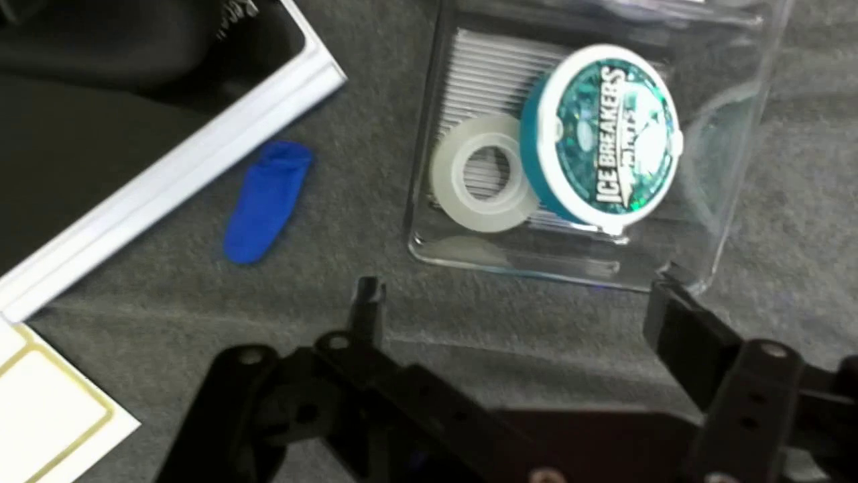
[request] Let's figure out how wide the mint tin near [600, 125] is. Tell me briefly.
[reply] I'd put it at 0.081 metres.
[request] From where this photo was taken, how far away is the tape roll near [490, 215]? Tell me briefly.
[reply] 0.240 metres or so.
